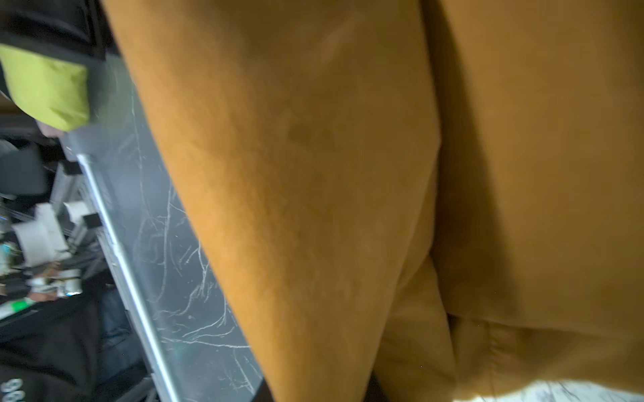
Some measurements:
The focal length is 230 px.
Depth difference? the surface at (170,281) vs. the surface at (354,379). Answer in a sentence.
It's 30.1 cm deeper.
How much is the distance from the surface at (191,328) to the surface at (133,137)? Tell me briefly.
28.5 cm or so.
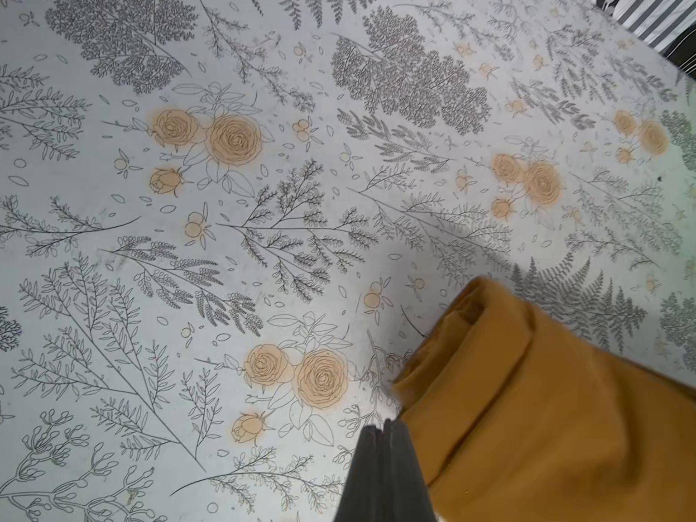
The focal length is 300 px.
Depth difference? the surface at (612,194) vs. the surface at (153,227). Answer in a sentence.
It's 6.6 cm deeper.
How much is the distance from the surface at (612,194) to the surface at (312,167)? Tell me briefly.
31.2 cm or so.
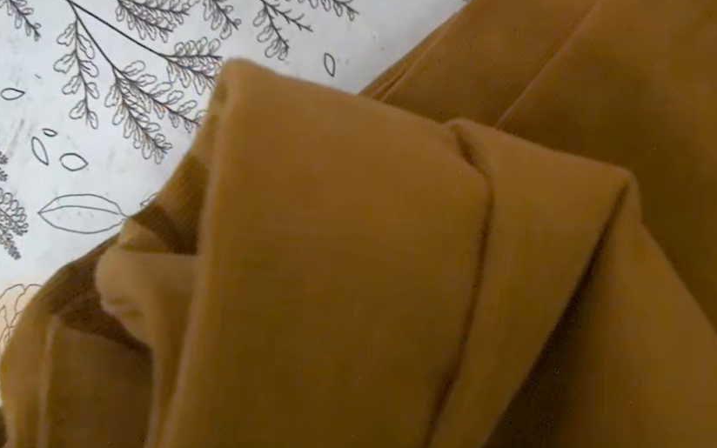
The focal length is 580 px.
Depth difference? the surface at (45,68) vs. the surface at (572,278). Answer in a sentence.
It's 5.3 cm deeper.
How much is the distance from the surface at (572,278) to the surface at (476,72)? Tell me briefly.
4.1 cm or so.
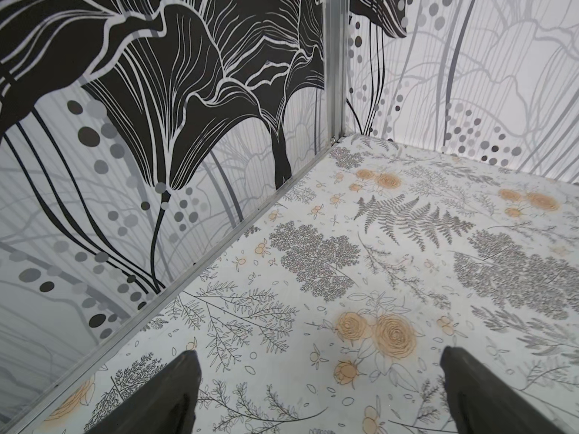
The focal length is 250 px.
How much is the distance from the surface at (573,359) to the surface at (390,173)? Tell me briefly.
30.2 cm or so.
